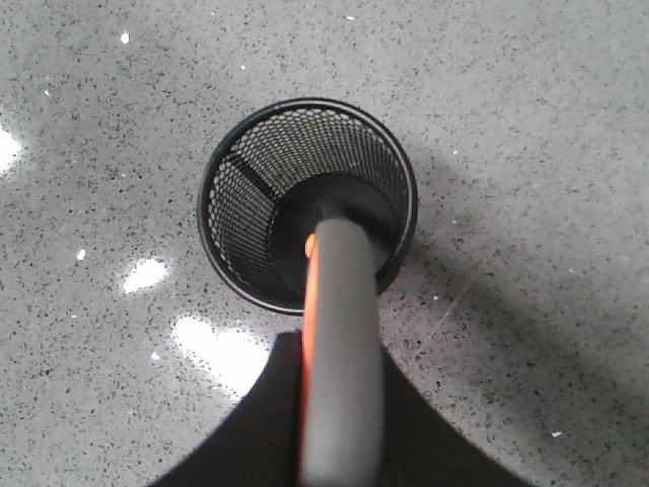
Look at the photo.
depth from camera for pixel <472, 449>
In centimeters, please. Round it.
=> 7
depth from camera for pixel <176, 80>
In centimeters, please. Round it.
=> 33
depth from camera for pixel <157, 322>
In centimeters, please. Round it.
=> 30
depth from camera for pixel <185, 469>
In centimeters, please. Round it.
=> 6
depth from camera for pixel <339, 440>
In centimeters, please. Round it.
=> 6
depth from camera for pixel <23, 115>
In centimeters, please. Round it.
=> 34
